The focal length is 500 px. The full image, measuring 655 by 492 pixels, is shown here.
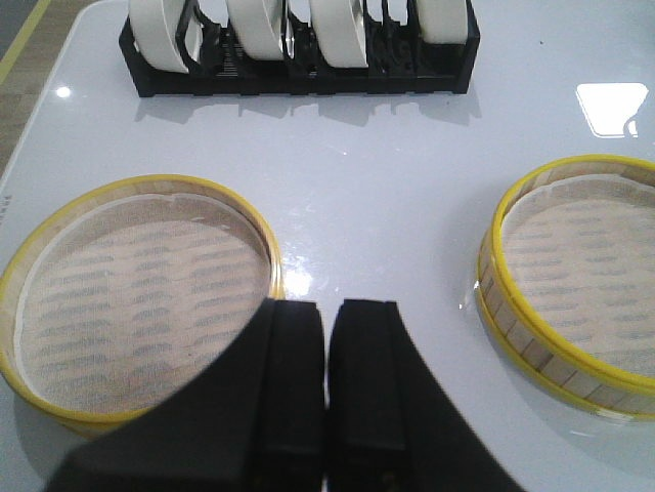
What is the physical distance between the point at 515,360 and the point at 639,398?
8.8 cm

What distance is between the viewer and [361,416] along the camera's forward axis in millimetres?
78

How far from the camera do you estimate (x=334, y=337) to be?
10.5 centimetres

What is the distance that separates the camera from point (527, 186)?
1.501ft

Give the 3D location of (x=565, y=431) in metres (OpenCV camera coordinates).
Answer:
(0.182, 0.159, 0.389)

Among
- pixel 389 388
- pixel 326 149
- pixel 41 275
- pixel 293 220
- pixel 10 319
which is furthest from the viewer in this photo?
pixel 326 149

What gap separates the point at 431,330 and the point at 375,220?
0.417 ft

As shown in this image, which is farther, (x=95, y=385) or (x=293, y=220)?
(x=293, y=220)

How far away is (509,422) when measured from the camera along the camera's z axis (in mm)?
393

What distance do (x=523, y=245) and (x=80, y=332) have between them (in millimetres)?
386

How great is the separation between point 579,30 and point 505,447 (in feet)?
1.880

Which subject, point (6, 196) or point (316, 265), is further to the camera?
point (6, 196)

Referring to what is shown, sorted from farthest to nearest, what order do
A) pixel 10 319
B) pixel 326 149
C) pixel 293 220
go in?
pixel 326 149, pixel 293 220, pixel 10 319

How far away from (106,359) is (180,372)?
0.060 m

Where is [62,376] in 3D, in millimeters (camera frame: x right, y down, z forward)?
(-205, 119, 392)

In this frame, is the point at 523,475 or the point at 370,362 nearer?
the point at 370,362

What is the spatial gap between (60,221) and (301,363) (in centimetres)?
42.1

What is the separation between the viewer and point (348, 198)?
1.734ft

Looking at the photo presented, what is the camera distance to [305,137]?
1.905ft

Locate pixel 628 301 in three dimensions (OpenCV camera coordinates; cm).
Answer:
(24.7, 6.4, 41.5)

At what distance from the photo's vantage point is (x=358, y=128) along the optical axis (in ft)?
1.930

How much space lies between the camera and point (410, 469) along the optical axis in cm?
7.0

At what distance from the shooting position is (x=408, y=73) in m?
0.609
